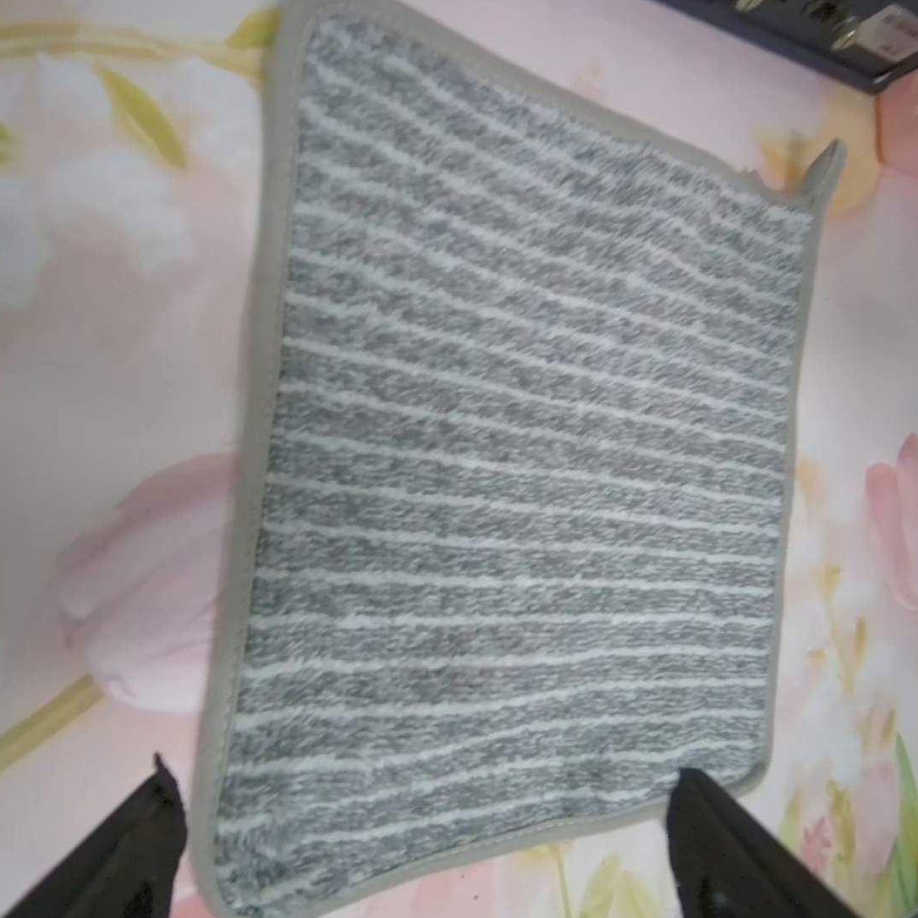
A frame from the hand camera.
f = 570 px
### Compute the distance along the gripper's forward axis from the finger tips to the striped cloth at pixel (513, 572).
around 10.4 cm

### With a tolerance of 2 cm, is the gripper pointed at the striped cloth at pixel (513, 572)?
no

